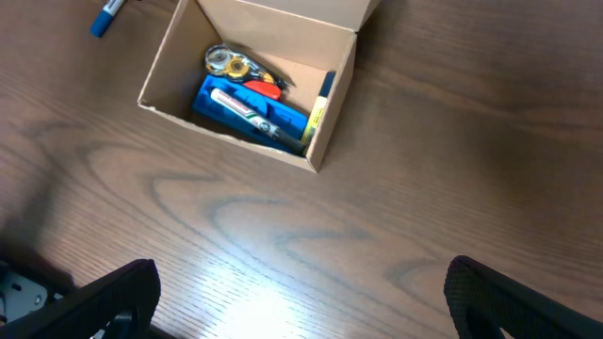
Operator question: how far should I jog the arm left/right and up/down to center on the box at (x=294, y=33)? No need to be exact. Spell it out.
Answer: Left by one centimetre, then up by seven centimetres
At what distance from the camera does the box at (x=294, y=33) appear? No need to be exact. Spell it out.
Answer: Thirty-four centimetres
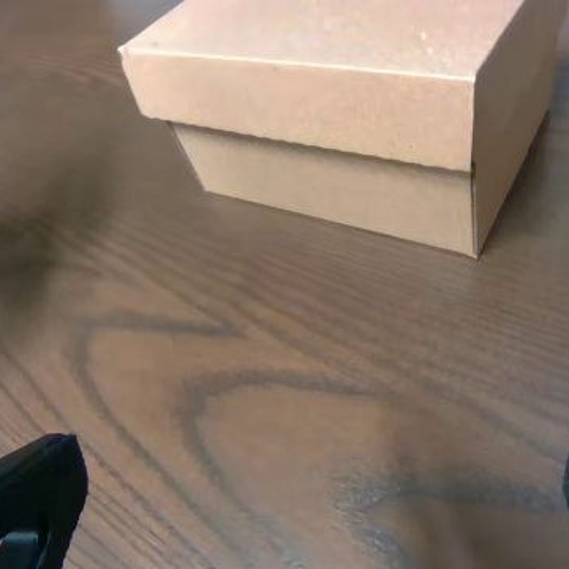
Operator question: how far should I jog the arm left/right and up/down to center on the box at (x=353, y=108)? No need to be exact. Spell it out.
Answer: Right by one centimetre, then up by five centimetres
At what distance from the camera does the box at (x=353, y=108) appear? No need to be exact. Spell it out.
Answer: Twenty-two centimetres
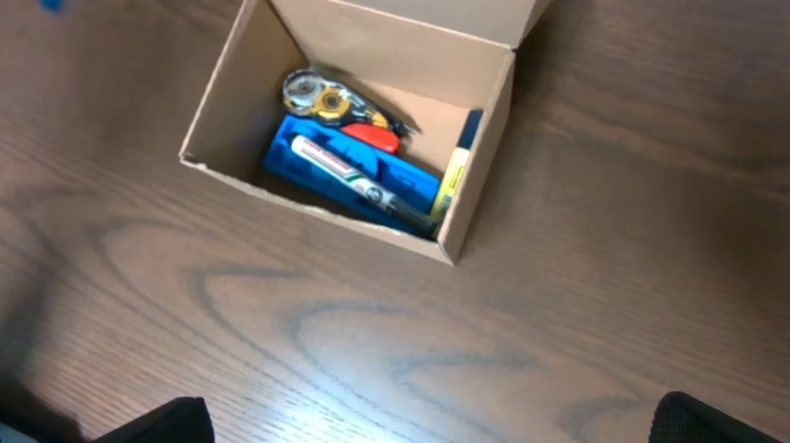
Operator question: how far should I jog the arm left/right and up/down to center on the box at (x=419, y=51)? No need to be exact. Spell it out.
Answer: Left by one centimetre, then up by seven centimetres
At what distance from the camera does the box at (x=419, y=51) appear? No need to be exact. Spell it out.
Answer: Thirty-four centimetres
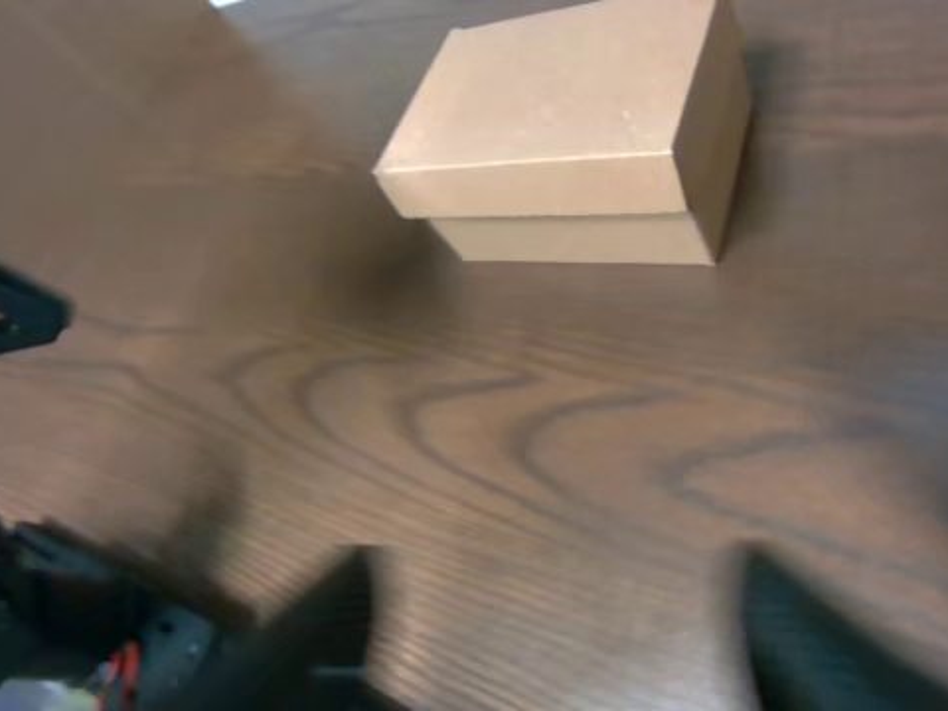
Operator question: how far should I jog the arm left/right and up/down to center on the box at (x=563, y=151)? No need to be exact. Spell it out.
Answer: Right by zero centimetres, then up by three centimetres
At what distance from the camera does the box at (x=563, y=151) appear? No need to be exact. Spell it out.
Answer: Thirty-four centimetres
